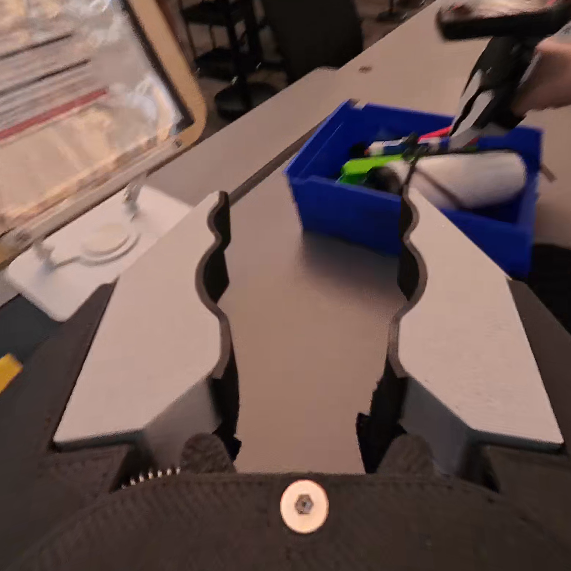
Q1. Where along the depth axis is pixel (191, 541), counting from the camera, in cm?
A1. 5.3 cm

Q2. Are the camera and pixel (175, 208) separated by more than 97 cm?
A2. No

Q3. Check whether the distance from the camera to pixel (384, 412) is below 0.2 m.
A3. No

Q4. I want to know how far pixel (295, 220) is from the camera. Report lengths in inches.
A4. 22.5 in

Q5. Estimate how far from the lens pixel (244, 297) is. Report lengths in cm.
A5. 49.5 cm

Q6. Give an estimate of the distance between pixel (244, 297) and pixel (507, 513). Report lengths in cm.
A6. 44.9 cm

